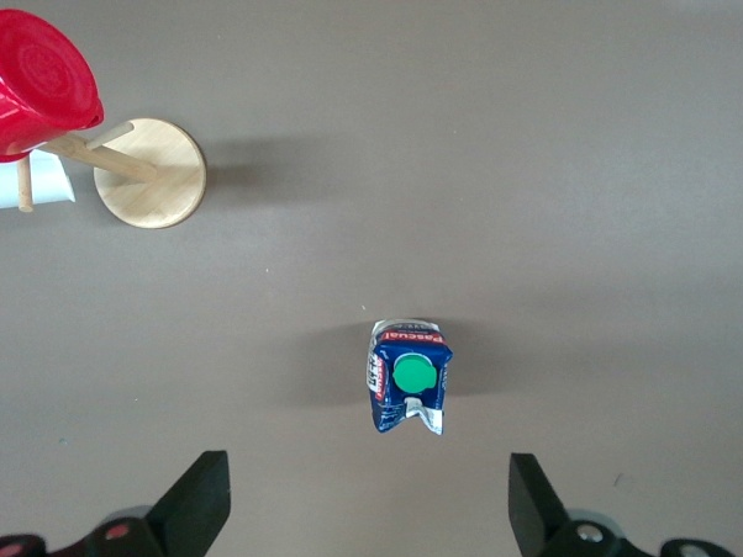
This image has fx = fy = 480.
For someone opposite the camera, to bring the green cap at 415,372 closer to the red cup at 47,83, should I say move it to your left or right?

Right

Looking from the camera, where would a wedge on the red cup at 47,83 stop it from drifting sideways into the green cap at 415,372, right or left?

Right

